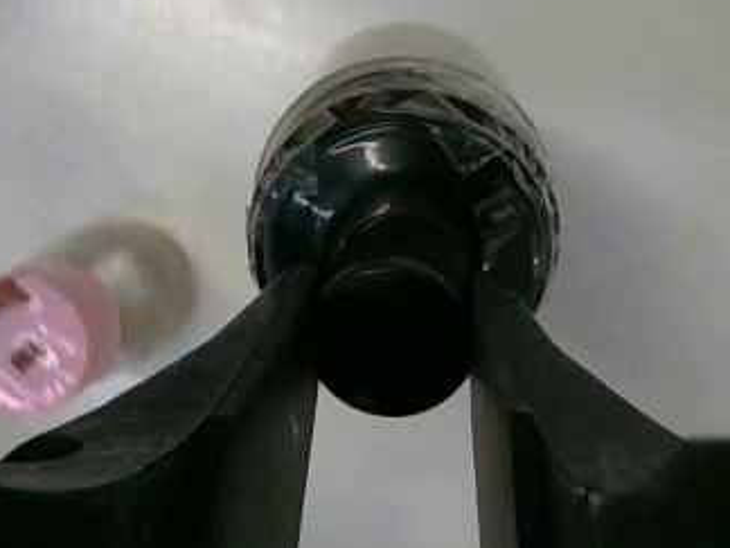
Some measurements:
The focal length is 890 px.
The depth of the spot at [138, 210] is 39.4 centimeters.
From the lens, the spot at [334, 456] is about 40.9 centimeters away.
From the viewpoint of this photo, the spot at [350, 402] is 13.6 centimeters away.
In this image, the depth of the spot at [593, 274] is roughly 39.0 centimeters.
